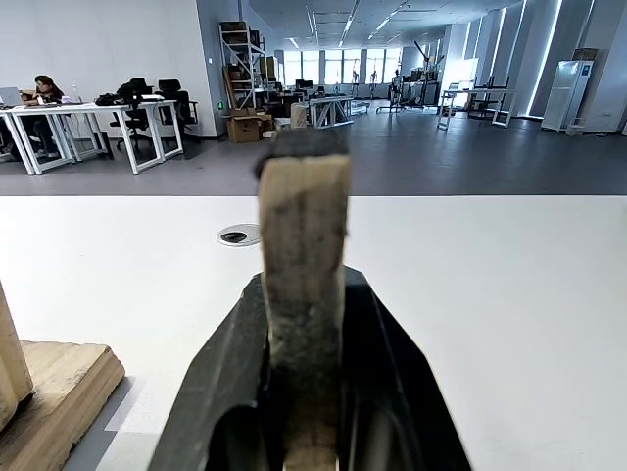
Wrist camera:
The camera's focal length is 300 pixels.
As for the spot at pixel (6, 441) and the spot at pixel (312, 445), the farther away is the spot at pixel (6, 441).
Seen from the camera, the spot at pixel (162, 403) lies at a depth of 14.7 cm.
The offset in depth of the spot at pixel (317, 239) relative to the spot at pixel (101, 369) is -8.6 cm.
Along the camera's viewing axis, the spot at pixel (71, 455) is 12.5 cm out.
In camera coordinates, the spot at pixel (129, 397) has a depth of 15.0 cm.
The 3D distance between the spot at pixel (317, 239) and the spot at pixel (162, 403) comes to 14.2 cm.
